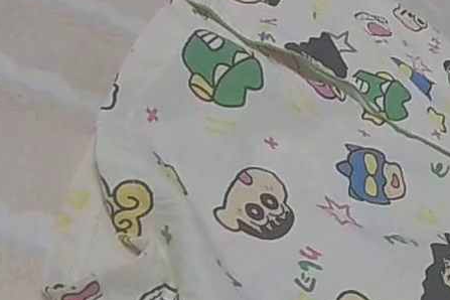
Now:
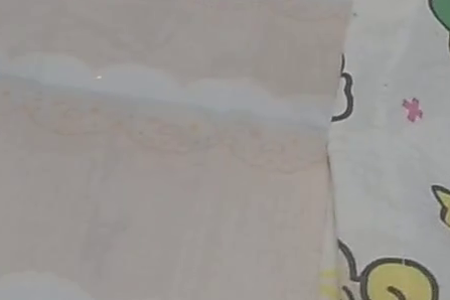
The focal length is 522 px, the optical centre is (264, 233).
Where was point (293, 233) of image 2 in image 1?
[59, 166]
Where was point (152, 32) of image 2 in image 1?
[9, 28]
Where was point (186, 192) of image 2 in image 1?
[5, 132]
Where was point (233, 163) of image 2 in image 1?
[36, 122]
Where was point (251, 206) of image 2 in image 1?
[39, 148]
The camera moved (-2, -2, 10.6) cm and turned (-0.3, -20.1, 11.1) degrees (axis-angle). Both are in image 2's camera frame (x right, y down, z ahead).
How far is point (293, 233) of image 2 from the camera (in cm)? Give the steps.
Match in image 1: (59, 166)
Lens distortion: too large to triangulate
Depth ≈ 12.7 cm
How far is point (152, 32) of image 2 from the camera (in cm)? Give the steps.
Match in image 1: (9, 28)
Lens distortion: too large to triangulate
Depth ≈ 16.9 cm
